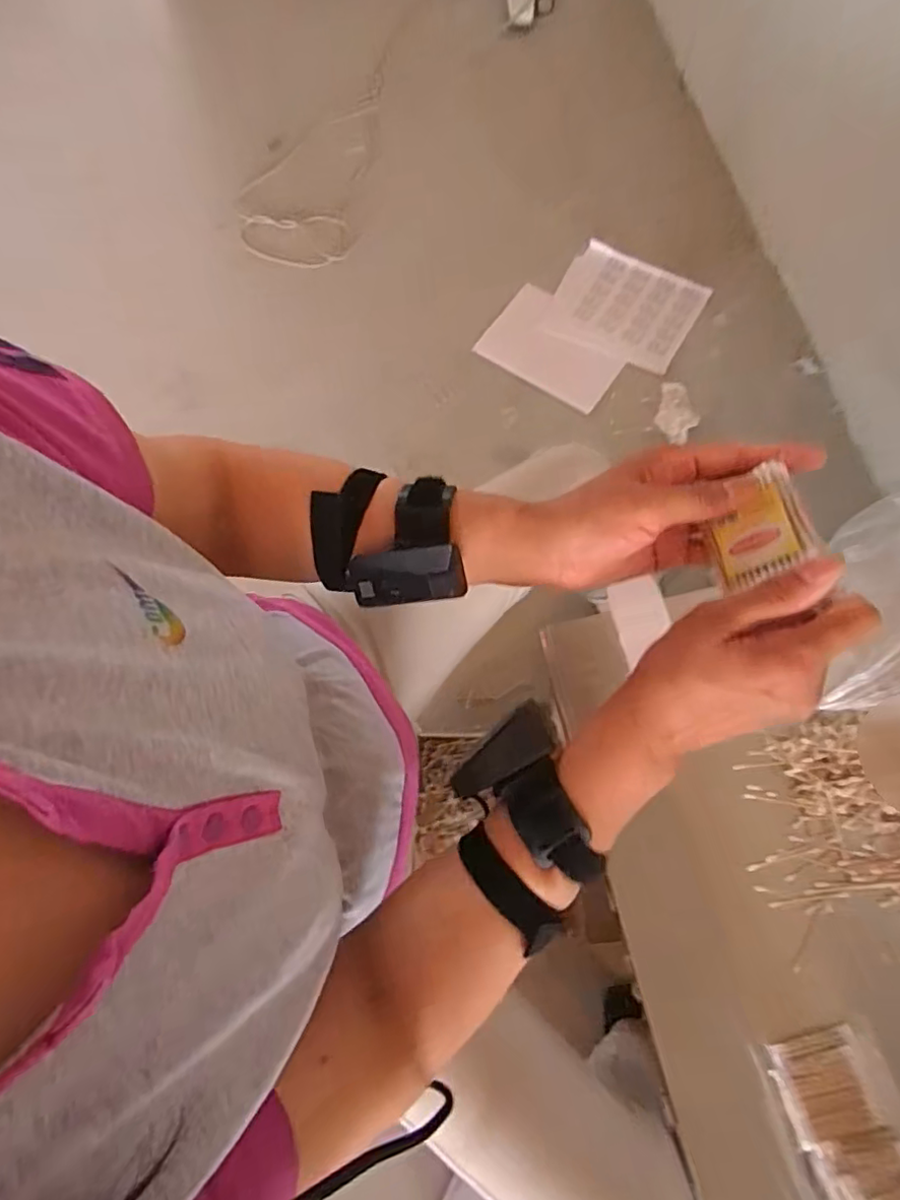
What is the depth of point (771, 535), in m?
0.339
